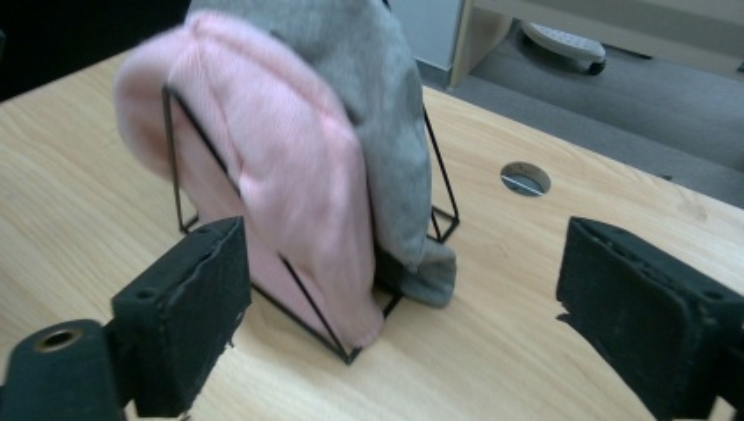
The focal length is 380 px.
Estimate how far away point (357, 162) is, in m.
0.192
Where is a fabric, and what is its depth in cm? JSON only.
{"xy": [344, 34], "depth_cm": 20.1}
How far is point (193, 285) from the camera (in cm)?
6.7
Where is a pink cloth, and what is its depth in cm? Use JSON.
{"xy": [267, 109], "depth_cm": 16.9}
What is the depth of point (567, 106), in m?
1.464
